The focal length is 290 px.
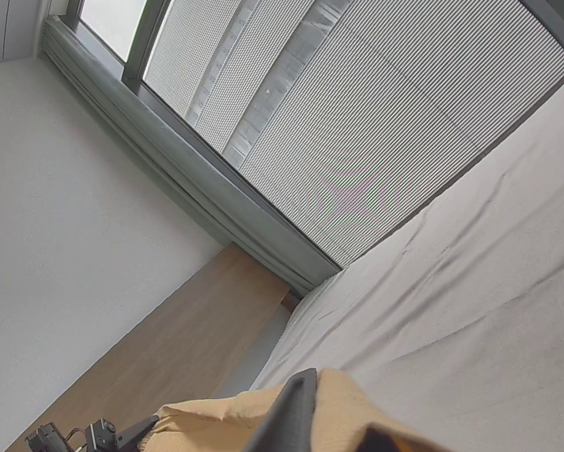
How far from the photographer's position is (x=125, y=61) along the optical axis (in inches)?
63.34

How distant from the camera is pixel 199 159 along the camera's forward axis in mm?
1403

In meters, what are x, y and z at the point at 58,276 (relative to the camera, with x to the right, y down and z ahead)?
(-0.923, 0.208, 1.057)

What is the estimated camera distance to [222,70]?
129.8 cm

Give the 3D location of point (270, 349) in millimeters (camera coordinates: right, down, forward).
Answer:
(-56, 545, 1260)

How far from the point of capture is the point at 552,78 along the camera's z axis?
0.684 meters

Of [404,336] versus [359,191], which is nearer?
[404,336]

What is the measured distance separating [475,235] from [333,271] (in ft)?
2.887

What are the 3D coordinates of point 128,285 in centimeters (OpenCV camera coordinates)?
(-66.6, 25.5, 119.7)

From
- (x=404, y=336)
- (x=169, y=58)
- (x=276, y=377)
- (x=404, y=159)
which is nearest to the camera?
(x=404, y=336)

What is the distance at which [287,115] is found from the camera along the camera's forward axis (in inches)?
48.94

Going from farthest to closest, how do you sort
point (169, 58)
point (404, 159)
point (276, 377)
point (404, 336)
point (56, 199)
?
point (169, 58) > point (56, 199) > point (404, 159) > point (276, 377) > point (404, 336)

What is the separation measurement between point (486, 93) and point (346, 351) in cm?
97.0

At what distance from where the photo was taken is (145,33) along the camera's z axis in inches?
53.90

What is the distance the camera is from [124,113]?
1.448 m

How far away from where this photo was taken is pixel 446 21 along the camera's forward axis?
0.789 metres

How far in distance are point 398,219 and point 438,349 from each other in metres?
0.865

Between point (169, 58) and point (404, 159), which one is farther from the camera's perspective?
point (169, 58)

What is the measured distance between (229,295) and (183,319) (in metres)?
0.245

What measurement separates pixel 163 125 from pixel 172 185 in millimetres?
314

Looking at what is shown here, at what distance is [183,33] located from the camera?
1.306 m

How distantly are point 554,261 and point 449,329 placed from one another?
193mm

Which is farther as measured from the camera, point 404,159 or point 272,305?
point 272,305
